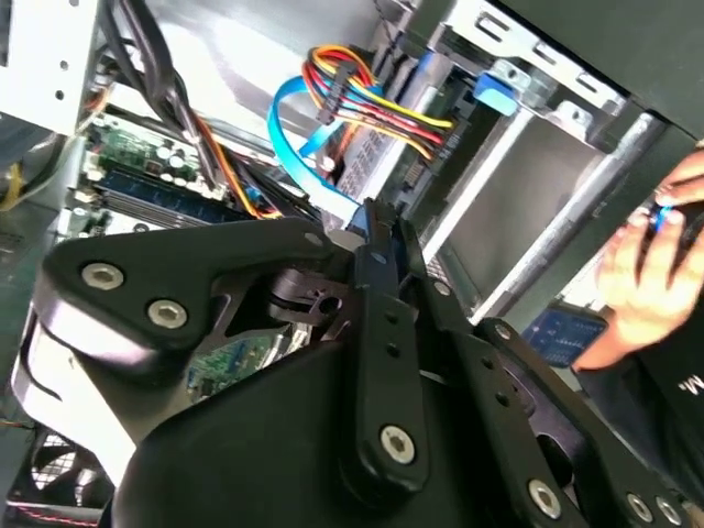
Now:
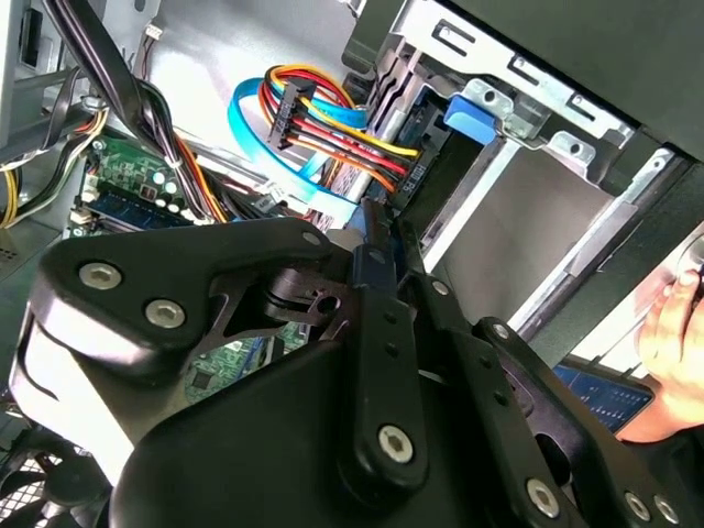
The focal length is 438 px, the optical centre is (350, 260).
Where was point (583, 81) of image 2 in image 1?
[590, 61]
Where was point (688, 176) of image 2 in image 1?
[664, 136]
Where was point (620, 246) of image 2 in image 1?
[611, 195]
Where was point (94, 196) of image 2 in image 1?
[101, 174]
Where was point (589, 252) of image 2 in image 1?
[584, 201]
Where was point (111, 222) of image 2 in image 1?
[117, 199]
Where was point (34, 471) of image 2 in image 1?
[59, 445]
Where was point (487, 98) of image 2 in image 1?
[510, 75]
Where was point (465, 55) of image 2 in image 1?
[500, 41]
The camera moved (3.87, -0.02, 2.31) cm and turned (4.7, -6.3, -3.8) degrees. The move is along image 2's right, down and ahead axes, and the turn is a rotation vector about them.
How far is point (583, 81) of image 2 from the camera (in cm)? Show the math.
In image 1: (590, 61)
Lens distortion: small
Without the rotation = (590, 61) rotated by (-4.7, 6.3, 3.8) degrees = (660, 109)
Parallax in x = 660 - 583 = 77 px
Pixels from centre = 660 - 350 = 310 px
Depth = (focal length * move right - pixels from centre * move ahead) / parallax = (438 * 3.87 - 310 * 2.31) / 77 = (1695.06 - 716.1) / 77 = 978.96 / 77 = 12.7 cm
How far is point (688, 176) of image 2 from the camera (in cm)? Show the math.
In image 1: (664, 136)
Lens distortion: small
Without the rotation = (664, 136) rotated by (-4.7, 6.3, 3.8) degrees = (744, 189)
Parallax in x = 744 - 688 = 56 px
Pixels from centre = 744 - 350 = 394 px
Depth = (focal length * move right - pixels from centre * move ahead) / parallax = (438 * 3.87 - 394 * 2.31) / 56 = (1695.06 - 910.14) / 56 = 784.92 / 56 = 14.0 cm
